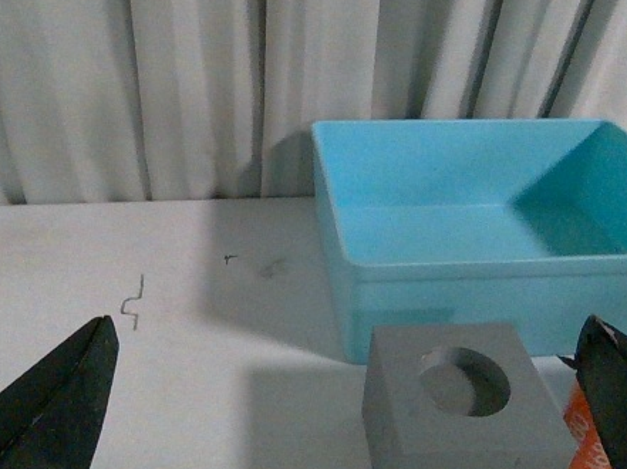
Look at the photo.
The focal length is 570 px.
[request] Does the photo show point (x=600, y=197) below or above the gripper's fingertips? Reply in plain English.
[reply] Point (x=600, y=197) appears above the gripper's fingertips in the photo.
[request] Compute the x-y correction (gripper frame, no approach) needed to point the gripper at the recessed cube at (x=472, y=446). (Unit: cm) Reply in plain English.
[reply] Go 8.6 cm right and 17.7 cm down.
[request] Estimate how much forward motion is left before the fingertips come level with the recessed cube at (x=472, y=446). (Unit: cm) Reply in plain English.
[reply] Roughly 10.6 cm ahead of the tips.
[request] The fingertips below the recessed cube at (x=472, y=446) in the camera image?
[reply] No.
